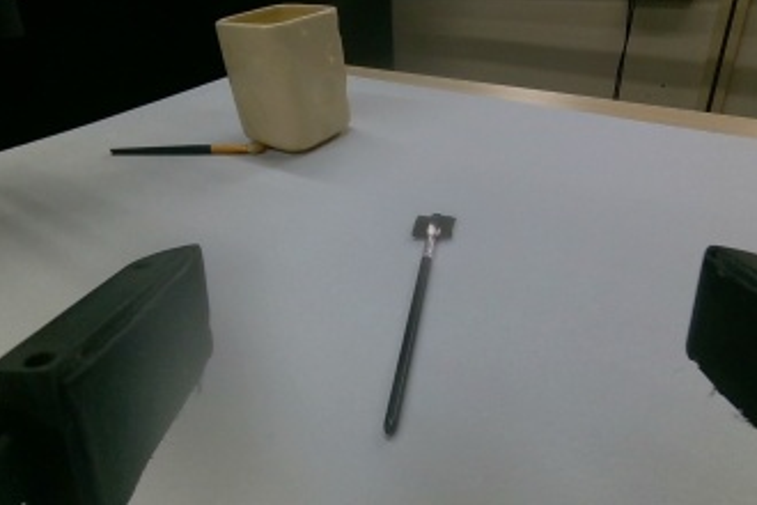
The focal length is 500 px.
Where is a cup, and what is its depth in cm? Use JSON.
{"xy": [281, 42], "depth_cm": 38.7}
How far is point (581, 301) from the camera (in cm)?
25.3
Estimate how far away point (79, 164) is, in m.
0.472
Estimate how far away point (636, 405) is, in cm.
19.9
